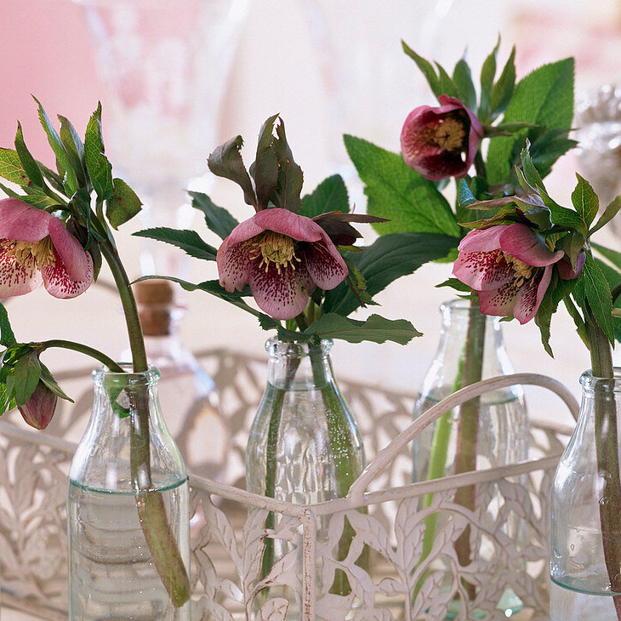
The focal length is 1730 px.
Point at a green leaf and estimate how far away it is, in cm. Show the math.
Position in the image: (389, 264)
Edges: (322, 304), (453, 236)
Size in the image = sqrt((453 - 322)**2 + (304 - 236)**2) = 148 px
True size ~ 7.3 cm
Depth = focal length * true size / size in the image = 1730 * 7.3 / 148 = 85.3 cm
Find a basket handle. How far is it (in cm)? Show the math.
Position in the image: (446, 408)
Edges: (348, 491), (549, 376)
Size in the image = sqrt((549 - 348)**2 + (491 - 376)**2) = 232 px
True size ~ 10.9 cm
Depth = focal length * true size / size in the image = 1730 * 10.9 / 232 = 81.3 cm
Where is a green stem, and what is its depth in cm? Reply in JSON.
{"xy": [617, 525], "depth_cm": 79.3}
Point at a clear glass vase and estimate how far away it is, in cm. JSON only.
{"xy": [614, 553], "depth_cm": 79.6}
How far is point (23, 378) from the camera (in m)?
0.769
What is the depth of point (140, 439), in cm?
82.1
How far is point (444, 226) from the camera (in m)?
0.894
